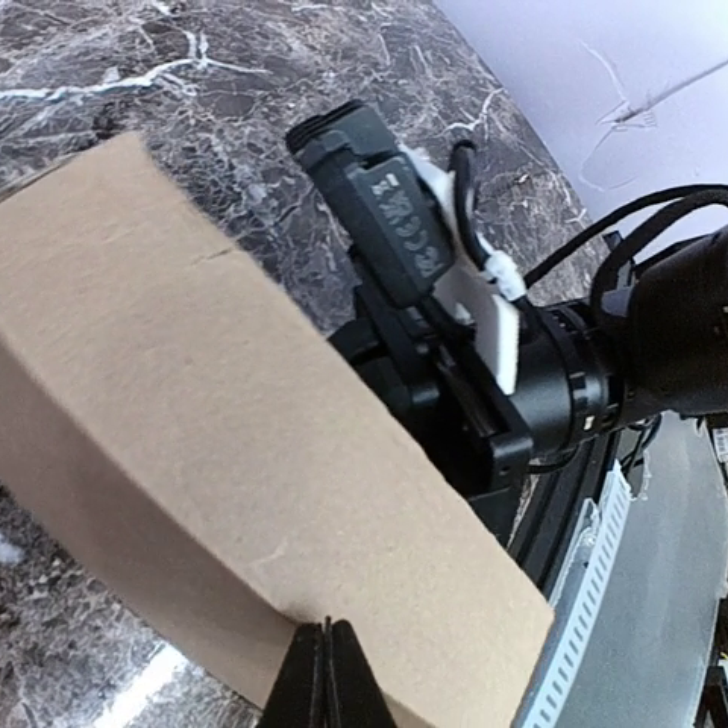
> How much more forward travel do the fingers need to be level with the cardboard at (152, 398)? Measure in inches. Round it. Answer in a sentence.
Along the tool axis, the cardboard at (152, 398) sits beyond the tool tip by 1 inch.
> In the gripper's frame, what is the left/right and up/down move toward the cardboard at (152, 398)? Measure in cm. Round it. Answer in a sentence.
To center the cardboard at (152, 398) on the tool axis, the gripper moves 3 centimetres to the left and 4 centimetres up.
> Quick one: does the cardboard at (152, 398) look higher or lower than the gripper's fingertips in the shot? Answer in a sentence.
The cardboard at (152, 398) is higher in the shot.
